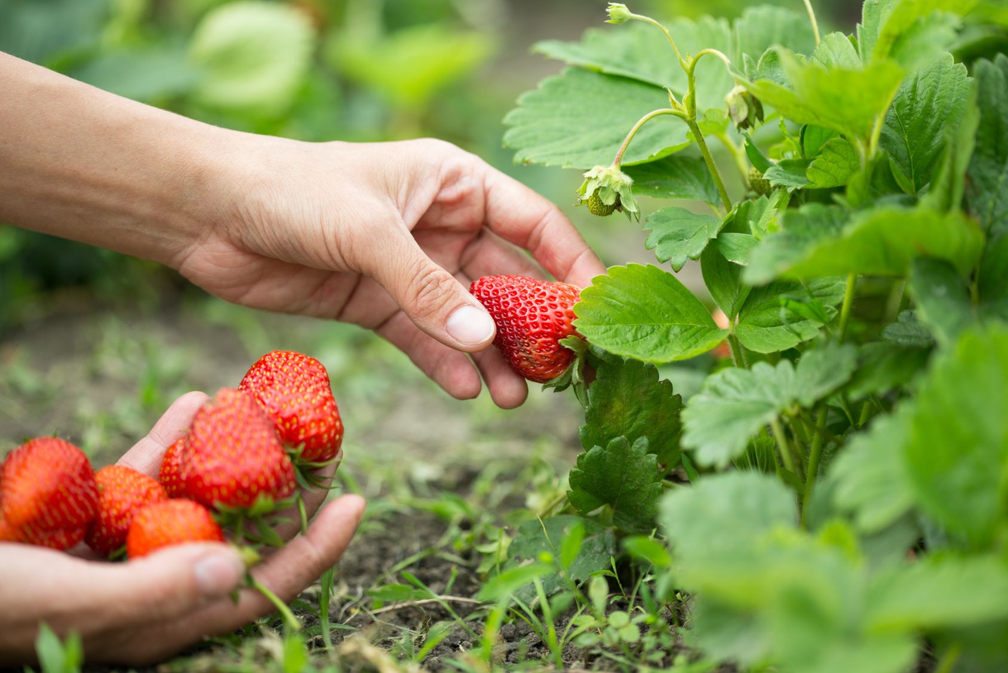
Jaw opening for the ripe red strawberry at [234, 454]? 3.6 centimetres
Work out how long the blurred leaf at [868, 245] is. 7.0 centimetres
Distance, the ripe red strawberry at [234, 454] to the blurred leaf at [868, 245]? 21.8 centimetres
